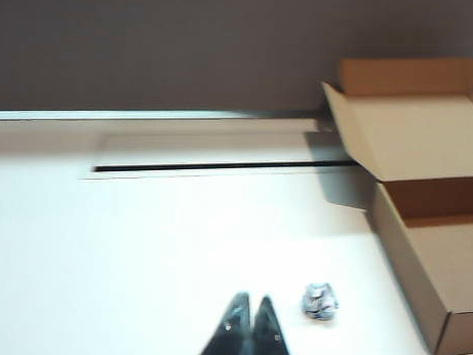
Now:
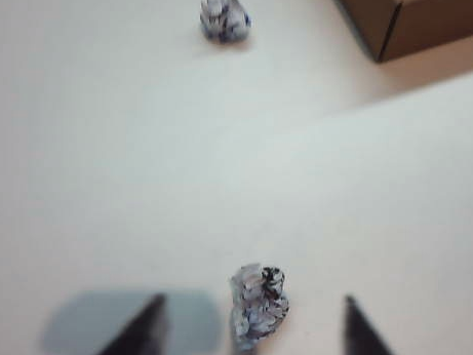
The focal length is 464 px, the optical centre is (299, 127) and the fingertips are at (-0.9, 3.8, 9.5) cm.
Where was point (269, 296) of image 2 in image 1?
out of view
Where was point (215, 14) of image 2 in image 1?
[315, 296]
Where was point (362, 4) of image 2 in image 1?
[422, 307]
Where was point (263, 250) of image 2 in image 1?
out of view
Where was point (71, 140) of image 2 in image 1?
out of view
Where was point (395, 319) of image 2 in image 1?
out of view
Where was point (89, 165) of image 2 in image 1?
out of view
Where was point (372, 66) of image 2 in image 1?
out of view
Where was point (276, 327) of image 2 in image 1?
out of view
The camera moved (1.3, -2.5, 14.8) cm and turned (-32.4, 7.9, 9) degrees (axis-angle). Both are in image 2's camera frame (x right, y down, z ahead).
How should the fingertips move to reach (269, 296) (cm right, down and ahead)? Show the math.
Same point in image 1: out of view, so can't triangulate
Estimated depth ≈ 23.8 cm
Right of the camera = (x - centre x) * depth / focal length = (269 - 299) * 23.8 / 464 = -1.5 cm
Down from the camera = (y - centre y) * depth / focal length = (296 - 127) * 23.8 / 464 = 8.7 cm
Offset = (right, down, depth) - fingertips = (-1.5, 8.7, 23.8) - (-0.9, 3.8, 9.5) = (-0.6, 4.9, 14.3) cm
Between the fingers? no
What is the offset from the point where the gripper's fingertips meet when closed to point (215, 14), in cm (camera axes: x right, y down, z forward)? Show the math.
Same point in image 1: (315, 296)
Lens distortion: small
Without the rotation = (315, 296) rotated by (32.4, -7.9, -9) degrees = (255, 27)
Disparity in x = 255 - 215 = 40 px
Pixels from centre = 255 - 299 = -44 px
Depth = (focal length * move right - pixels from centre * move ahead) / disparity = (464 * 1.3 - (-44) * 14.8) / 40 = (603.2 - (-651.2)) / 40 = 1254.4 / 40 = 31.4 cm
Right of the camera = (x - centre x) * depth / focal length = (215 - 299) * 31.4 / 464 = -5.7 cm
Down from the camera = (y - centre y) * depth / focal length = (14 - 127) * 31.4 / 464 = -7.6 cm
Offset = (right, down, depth) - fingertips = (-5.7, -7.6, 31.4) - (-0.9, 3.8, 9.5) = (-4.8, -11.4, 21.9) cm
Between the fingers? no
